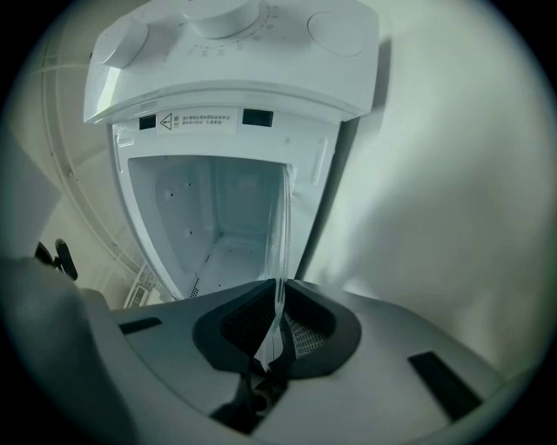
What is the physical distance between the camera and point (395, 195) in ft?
0.22

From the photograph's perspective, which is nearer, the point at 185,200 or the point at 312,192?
the point at 312,192

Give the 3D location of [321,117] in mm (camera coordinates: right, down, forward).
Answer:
(29, -73, 79)

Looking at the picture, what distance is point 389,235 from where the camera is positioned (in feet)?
0.23

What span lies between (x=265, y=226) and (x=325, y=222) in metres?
0.30

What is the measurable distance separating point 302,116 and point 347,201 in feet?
0.27

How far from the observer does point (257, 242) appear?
0.43 meters

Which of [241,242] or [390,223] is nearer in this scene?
[390,223]

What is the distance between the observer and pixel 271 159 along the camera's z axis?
0.10 metres

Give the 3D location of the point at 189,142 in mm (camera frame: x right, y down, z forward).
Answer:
(-74, -61, 85)

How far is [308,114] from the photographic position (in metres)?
0.08

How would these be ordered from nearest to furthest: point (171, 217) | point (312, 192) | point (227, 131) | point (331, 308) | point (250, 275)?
point (331, 308) → point (227, 131) → point (312, 192) → point (171, 217) → point (250, 275)

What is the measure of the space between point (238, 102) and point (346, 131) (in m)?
0.10

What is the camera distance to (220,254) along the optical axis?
367 millimetres

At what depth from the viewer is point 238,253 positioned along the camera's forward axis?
1.296 feet

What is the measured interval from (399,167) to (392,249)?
0.171 ft

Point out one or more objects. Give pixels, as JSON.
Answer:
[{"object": "control panel", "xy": [236, 52]}]

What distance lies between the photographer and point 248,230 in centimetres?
42.8
